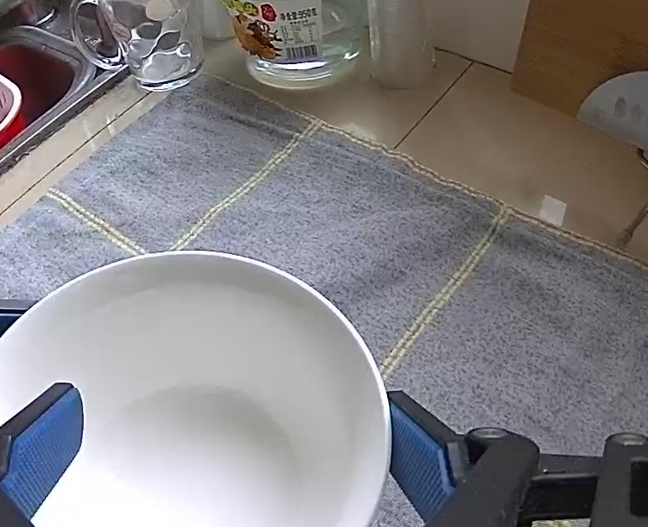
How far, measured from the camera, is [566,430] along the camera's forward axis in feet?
0.923

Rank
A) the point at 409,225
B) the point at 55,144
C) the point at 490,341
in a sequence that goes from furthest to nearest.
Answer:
the point at 55,144, the point at 409,225, the point at 490,341

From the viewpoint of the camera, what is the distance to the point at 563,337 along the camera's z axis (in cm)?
31.2

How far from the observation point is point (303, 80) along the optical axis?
46.4cm

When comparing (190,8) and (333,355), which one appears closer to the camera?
(333,355)

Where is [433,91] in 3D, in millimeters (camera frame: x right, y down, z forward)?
(83, -125, 454)

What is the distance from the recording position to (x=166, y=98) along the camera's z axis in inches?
18.52

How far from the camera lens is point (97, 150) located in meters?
0.443

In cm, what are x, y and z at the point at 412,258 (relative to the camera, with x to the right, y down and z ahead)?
(4.9, -0.2, 35.2)

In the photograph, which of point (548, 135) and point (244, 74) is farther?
point (244, 74)

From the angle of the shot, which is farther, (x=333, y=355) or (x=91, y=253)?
(x=91, y=253)

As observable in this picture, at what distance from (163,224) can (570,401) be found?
25.6cm

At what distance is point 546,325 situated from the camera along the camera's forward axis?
0.319m

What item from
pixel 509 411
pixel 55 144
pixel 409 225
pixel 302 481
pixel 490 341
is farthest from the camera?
pixel 55 144

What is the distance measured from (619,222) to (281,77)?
263 millimetres

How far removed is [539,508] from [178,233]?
0.321 meters

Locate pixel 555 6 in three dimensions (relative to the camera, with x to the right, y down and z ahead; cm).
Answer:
(13.4, -14.1, 32.1)

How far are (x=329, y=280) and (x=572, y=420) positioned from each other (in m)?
0.146

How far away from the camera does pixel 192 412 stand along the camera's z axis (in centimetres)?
15.2

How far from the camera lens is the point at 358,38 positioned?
46.6cm

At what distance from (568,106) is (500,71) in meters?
0.138

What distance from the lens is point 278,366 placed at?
0.494 feet
